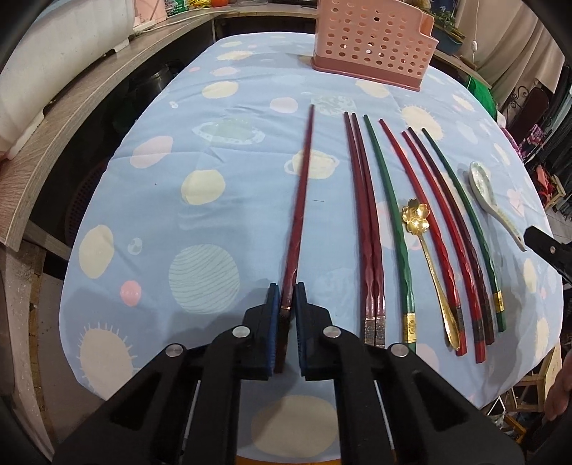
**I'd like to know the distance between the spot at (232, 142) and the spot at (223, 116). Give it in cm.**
~4.6 cm

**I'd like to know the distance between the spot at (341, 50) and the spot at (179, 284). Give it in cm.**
~33.8 cm

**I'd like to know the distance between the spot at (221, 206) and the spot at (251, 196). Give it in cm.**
~2.3 cm

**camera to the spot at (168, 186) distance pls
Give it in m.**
~0.158 m

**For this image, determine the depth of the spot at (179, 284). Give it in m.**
~0.127 m

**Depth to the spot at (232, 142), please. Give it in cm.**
~18.0 cm

